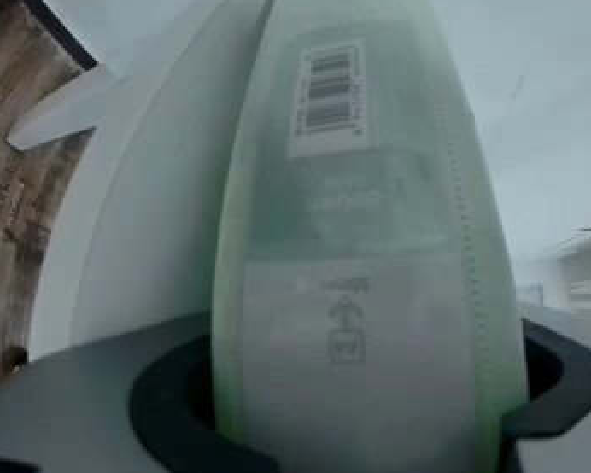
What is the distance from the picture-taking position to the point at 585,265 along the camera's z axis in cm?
160.8

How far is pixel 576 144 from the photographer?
404 mm

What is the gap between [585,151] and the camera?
414 mm

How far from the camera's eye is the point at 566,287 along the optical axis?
1.788m

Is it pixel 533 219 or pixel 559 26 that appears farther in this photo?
pixel 533 219

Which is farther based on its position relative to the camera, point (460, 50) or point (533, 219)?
point (533, 219)

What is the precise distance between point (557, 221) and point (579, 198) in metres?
0.345

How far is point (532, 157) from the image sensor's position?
521mm

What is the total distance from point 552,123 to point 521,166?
9.04 inches

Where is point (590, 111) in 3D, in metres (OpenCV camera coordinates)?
(0.666, -0.256, 0.292)

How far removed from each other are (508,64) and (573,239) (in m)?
1.940

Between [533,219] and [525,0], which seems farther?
[533,219]

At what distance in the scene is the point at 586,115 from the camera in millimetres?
304

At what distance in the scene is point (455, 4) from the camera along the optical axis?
22.7cm

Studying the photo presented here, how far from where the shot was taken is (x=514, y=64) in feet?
0.916

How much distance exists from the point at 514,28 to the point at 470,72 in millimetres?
121

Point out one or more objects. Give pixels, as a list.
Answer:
- board (344, 245)
- barcode label (330, 93)

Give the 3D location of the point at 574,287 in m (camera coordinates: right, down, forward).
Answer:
(2.649, 0.728, 1.658)
